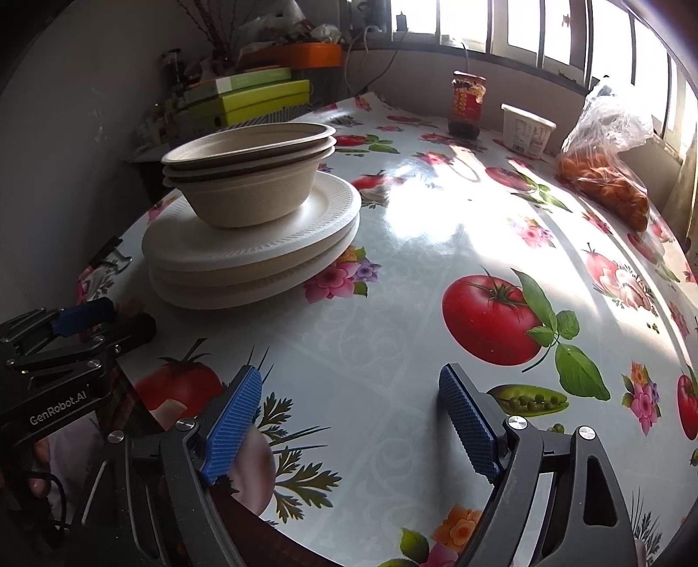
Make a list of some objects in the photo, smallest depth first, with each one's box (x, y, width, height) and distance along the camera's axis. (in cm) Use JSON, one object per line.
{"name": "white disposable plate", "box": [162, 137, 174, 47], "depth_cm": 12.2}
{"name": "white disposable plate", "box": [150, 215, 209, 73], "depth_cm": 13.4}
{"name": "white disposable plate", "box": [150, 222, 209, 88], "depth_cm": 13.8}
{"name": "beige paper bowl", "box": [163, 146, 171, 82], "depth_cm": 14.9}
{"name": "white disposable plate", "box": [142, 172, 219, 99], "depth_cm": 16.6}
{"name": "white disposable plate", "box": [161, 122, 175, 48], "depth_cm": 20.0}
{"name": "glass jar", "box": [448, 71, 38, 69], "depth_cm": 34.7}
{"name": "white plastic container", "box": [501, 104, 55, 55], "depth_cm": 34.8}
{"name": "green box", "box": [189, 80, 121, 40], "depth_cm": 38.8}
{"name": "green box", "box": [195, 92, 114, 41], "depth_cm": 43.8}

